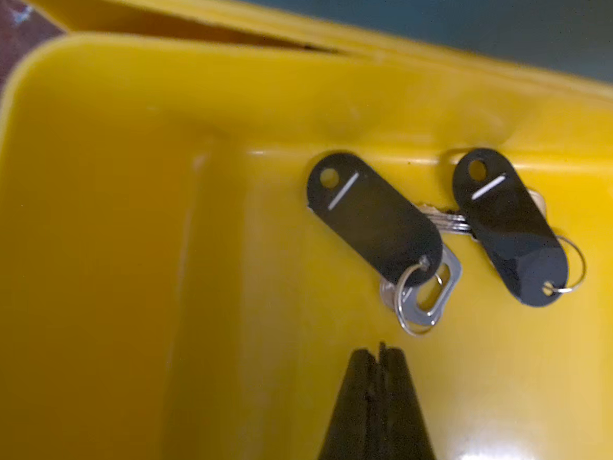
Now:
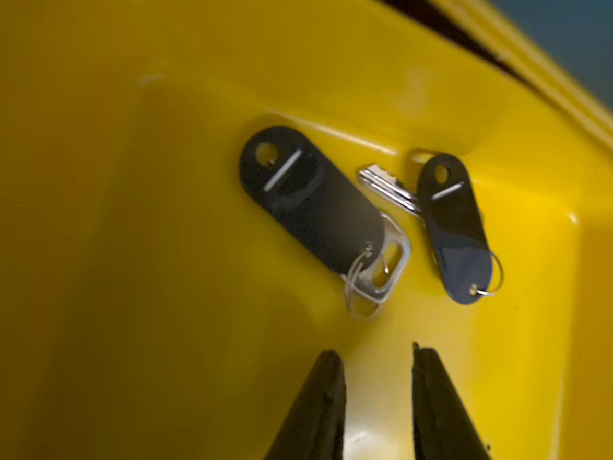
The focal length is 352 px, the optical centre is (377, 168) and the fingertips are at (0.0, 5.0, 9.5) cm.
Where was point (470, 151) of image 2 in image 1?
[507, 139]
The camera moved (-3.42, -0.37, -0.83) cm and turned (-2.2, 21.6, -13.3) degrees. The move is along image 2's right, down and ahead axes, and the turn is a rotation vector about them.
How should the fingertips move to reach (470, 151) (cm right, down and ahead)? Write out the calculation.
Match in image 1: (507, 139)
Lens distortion: small
Without the rotation = (507, 139) rotated by (2.2, -21.6, 13.3) degrees = (375, 142)
Parallax in x = 375 - 470 = -95 px
Pixels from centre = 375 - 377 = -2 px
Depth = (focal length * move right - pixels from centre * move ahead) / parallax = (352 * (-3.42) - (-2) * (-0.83)) / (-95) = (-1203.84 - 1.66) / (-95) = -1205.5 / (-95) = 12.7 cm
Right of the camera = (x - centre x) * depth / focal length = (470 - 377) * 12.7 / 352 = 3.4 cm
Down from the camera = (y - centre y) * depth / focal length = (151 - 168) * 12.7 / 352 = -0.6 cm
From the fingertips = (right, down, depth) - fingertips = (3.4, -0.6, 12.7) - (0.0, 5.0, 9.5) = (3.4, -5.6, 3.2) cm
Would the fingertips close on that exact spot? no
